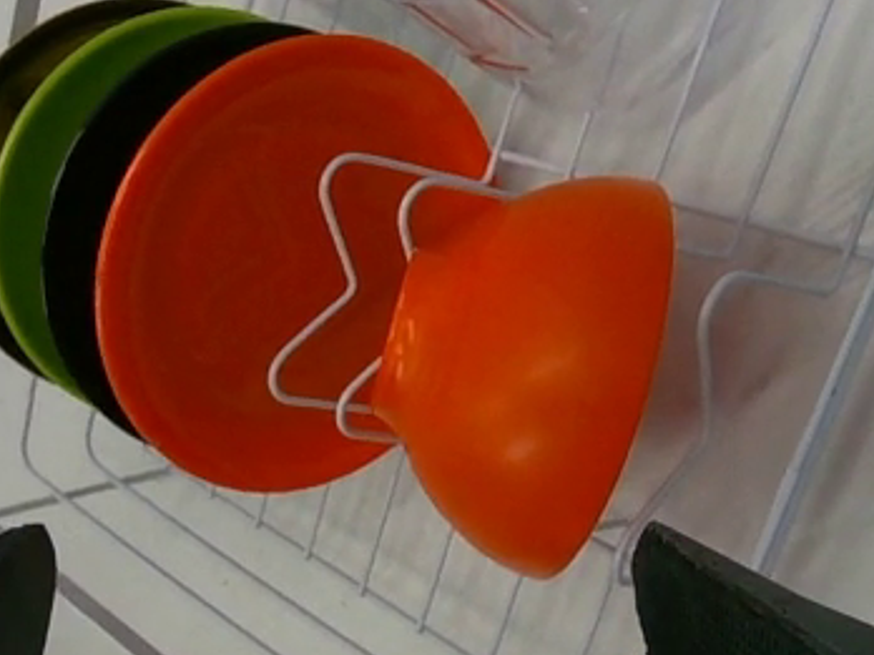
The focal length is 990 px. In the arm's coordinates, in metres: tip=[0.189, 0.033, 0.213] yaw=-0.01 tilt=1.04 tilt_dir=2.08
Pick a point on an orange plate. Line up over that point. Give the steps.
Orange plate: pixel (217, 259)
Spot straight below the gripper: (626, 481)
Gap right in the image ≈ -0.131 m
Gap up in the image ≈ 0.061 m
Image right, in the arm's axes = (cos(yaw), sin(yaw)) = (cos(-0.01), sin(-0.01)) = (1.000, -0.010)
Image up, in the arm's axes = (-sin(yaw), cos(yaw)) = (0.010, 1.000)
Move = gap right * image right + gap up * image up = -0.131 * (1.000, -0.010) + 0.061 * (0.010, 1.000) = (-0.130, 0.062) m
Goal = tip + move = (0.189, 0.033) + (-0.130, 0.062) = (0.059, 0.095) m
Length of the move = sqrt((-0.130)^2 + 0.062^2) = 0.144 m
Lined up already (within 0.02 m)? 0.144 >= 0.02, so no
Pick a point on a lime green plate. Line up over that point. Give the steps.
Lime green plate: pixel (84, 81)
Spot straight below the gripper: (626, 481)
Gap right in the image ≈ -0.162 m
Gap up in the image ≈ 0.115 m
Image right, in the arm's axes = (cos(yaw), sin(yaw)) = (cos(-0.01), sin(-0.01)) = (1.000, -0.010)
Image up, in the arm's axes = (-sin(yaw), cos(yaw)) = (0.010, 1.000)
Move = gap right * image right + gap up * image up = -0.162 * (1.000, -0.010) + 0.115 * (0.010, 1.000) = (-0.161, 0.117) m
Goal = tip + move = (0.189, 0.033) + (-0.161, 0.117) = (0.028, 0.150) m
Length of the move = sqrt((-0.161)^2 + 0.117^2) = 0.199 m
Lined up already (within 0.02 m)? 0.199 >= 0.02, so no
